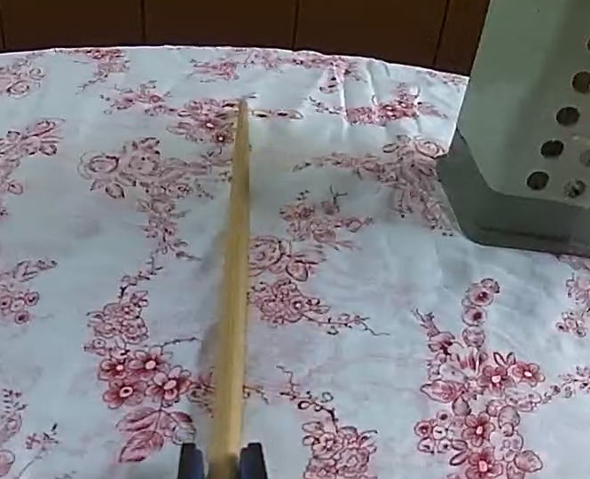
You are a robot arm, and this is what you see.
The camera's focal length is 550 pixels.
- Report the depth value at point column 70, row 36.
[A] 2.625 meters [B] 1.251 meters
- [B] 1.251 meters
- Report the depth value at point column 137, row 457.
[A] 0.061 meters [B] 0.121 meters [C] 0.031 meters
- [B] 0.121 meters
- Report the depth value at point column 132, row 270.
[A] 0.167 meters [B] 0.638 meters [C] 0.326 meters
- [A] 0.167 meters
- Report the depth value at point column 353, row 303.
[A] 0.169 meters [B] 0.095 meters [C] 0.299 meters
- [A] 0.169 meters
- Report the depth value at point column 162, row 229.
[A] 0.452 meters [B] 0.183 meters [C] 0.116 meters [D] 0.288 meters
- [B] 0.183 meters
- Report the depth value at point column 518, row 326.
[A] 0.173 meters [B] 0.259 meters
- [A] 0.173 meters
